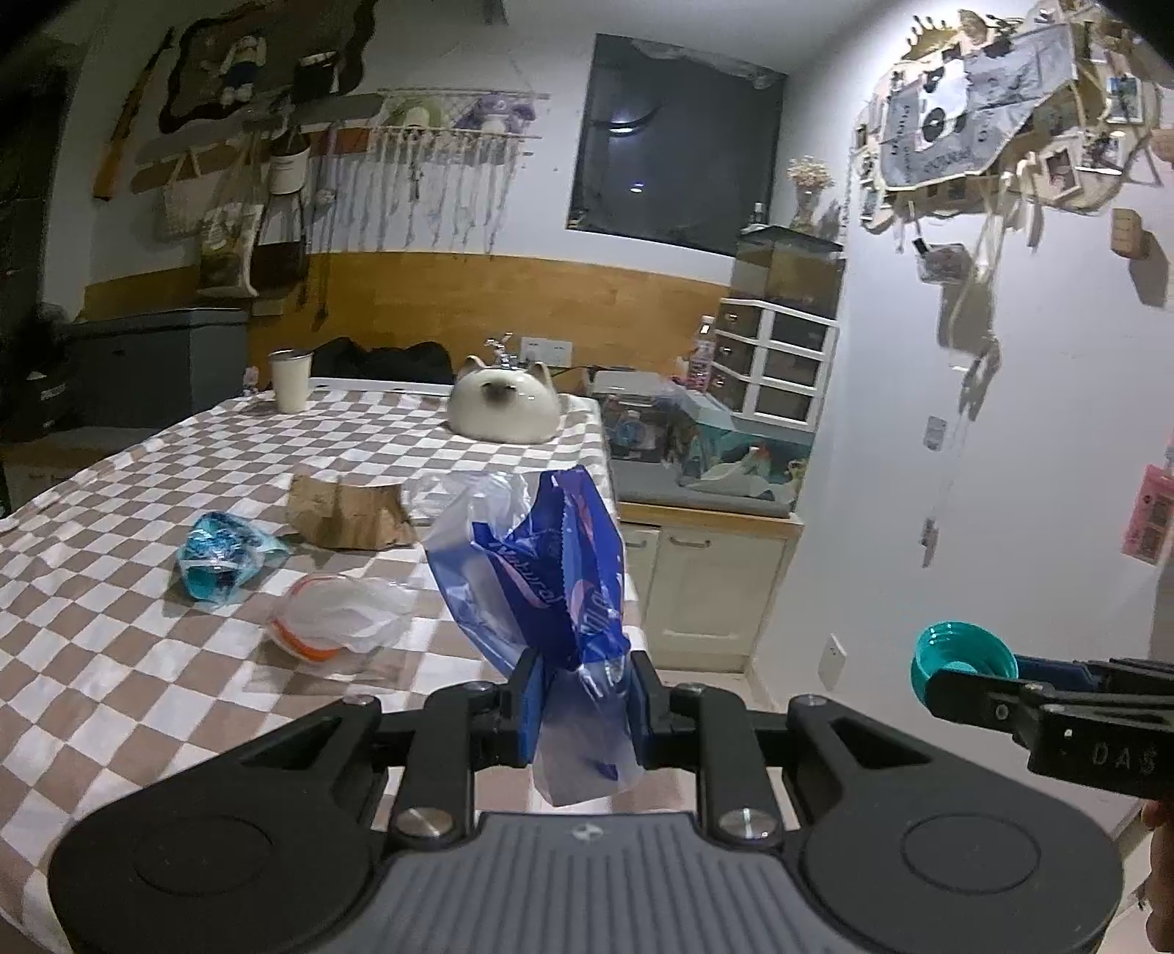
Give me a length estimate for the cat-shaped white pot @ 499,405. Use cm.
16.9 centimeters
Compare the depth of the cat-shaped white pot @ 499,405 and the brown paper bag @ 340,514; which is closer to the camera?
The brown paper bag
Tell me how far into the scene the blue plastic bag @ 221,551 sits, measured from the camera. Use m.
0.338 meters
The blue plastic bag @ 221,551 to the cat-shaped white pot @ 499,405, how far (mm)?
499 millimeters
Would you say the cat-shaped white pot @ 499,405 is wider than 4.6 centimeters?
Yes
